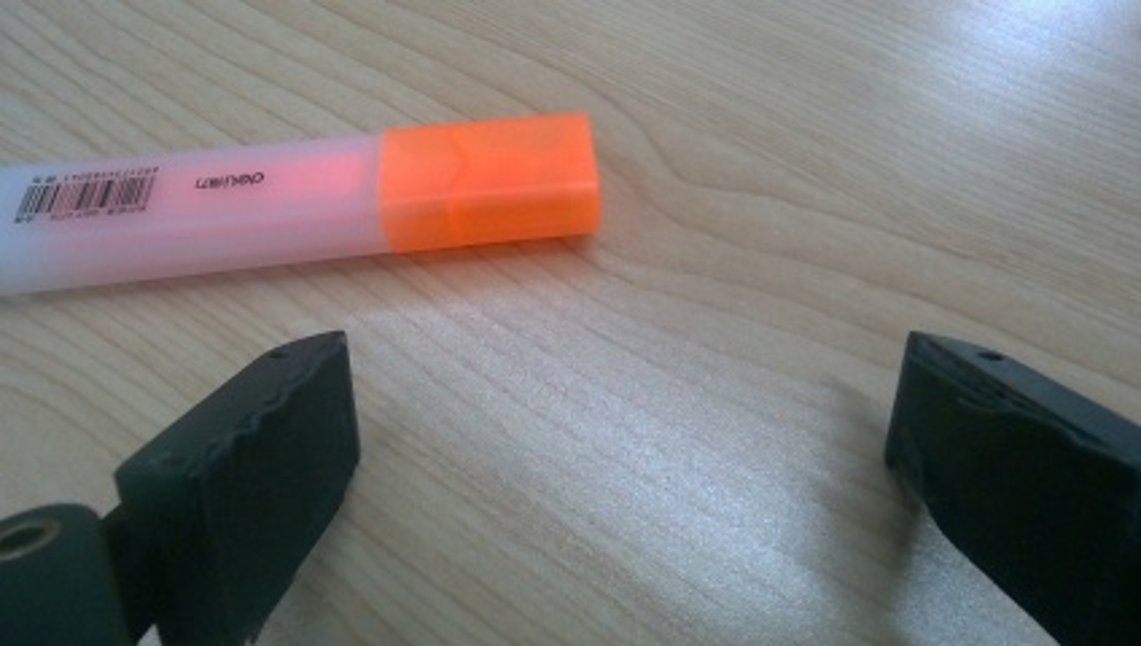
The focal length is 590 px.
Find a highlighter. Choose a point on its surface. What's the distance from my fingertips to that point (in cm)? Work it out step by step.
Where the fingertips would meet: at (615, 356), depth ≈ 11.2 cm
Highlighter: at (434, 187), depth ≈ 10.5 cm
Ahead = object depth - fingertip depth = 10.5 - 11.2 = -0.7 cm
Right of the fingertips ≈ -3.3 cm
Down from the fingertips ≈ -3.1 cm
Distance = sqrt(ahead^2 + right^2 + down^2) = sqrt((-0.7)^2 + (-3.3)^2 + (-3.1)^2) = 4.6 cm
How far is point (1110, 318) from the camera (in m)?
0.109
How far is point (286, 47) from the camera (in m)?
0.146
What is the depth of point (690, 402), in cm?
10.3
